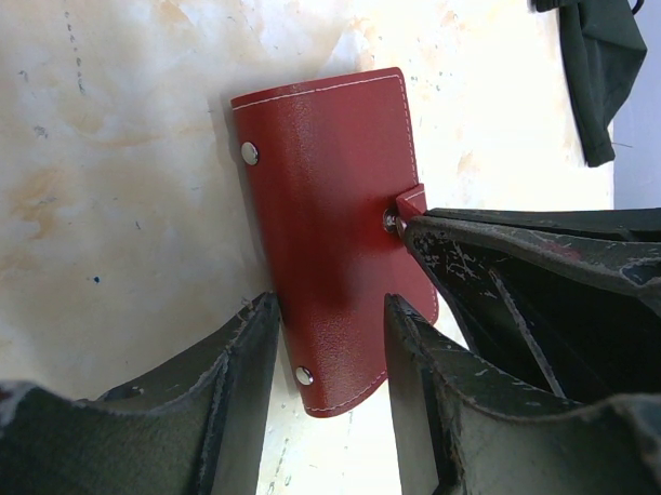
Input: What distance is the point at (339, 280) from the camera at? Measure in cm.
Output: 15.1 cm
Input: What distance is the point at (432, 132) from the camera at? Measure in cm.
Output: 22.1 cm
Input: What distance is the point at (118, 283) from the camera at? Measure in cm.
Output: 11.7 cm
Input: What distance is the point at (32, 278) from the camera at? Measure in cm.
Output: 10.3 cm
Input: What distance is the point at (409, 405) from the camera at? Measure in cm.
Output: 9.8 cm
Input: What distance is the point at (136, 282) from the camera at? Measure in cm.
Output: 12.0 cm
